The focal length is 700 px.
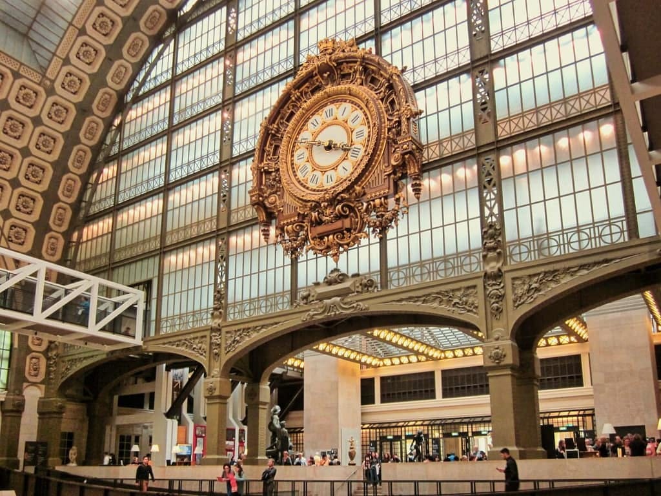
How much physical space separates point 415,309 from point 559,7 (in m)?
10.9

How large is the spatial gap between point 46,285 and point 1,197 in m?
9.16

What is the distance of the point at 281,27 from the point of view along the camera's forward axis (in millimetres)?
31641

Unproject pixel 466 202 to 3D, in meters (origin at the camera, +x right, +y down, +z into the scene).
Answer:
(4.54, -1.52, 23.33)

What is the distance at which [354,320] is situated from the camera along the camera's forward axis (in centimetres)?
2653

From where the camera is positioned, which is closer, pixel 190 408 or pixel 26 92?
pixel 26 92

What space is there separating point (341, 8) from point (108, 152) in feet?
55.1

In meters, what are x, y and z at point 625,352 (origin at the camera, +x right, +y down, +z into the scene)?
(13.81, 4.89, 32.72)

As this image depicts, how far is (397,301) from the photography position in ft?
77.0

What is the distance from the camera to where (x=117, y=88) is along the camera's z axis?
38.7 metres

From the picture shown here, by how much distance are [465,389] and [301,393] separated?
18444 millimetres

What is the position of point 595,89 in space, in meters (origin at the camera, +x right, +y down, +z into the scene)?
(8.05, -4.82, 21.22)

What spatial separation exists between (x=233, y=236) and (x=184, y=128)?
766 centimetres

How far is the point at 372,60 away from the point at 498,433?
14.3 meters

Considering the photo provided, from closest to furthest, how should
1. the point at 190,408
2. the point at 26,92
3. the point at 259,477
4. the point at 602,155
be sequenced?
the point at 602,155
the point at 259,477
the point at 26,92
the point at 190,408

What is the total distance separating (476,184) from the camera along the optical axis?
76.3ft

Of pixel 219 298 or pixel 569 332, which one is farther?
pixel 569 332

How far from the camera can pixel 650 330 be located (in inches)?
1294

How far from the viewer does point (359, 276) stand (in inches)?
977

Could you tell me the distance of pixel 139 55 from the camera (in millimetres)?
38250

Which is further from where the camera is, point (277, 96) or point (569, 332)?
point (569, 332)

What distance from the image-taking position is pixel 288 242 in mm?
27078

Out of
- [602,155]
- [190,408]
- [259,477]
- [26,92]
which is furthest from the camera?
[190,408]
